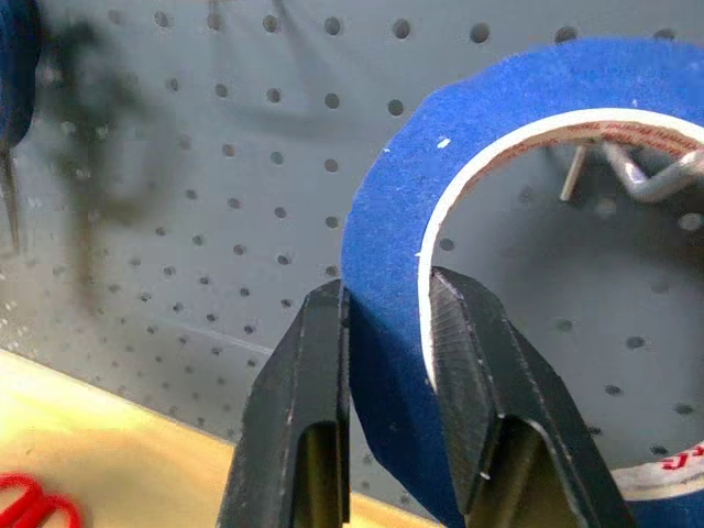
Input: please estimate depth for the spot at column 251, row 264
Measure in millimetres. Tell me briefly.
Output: Somewhere near 229 millimetres.
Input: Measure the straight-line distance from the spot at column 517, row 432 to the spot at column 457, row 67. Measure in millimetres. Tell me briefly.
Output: Straight line: 134 millimetres.
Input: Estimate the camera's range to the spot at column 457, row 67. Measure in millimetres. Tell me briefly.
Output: Roughly 154 millimetres from the viewpoint.
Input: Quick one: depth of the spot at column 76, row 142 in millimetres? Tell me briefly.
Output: Somewhere near 235 millimetres.
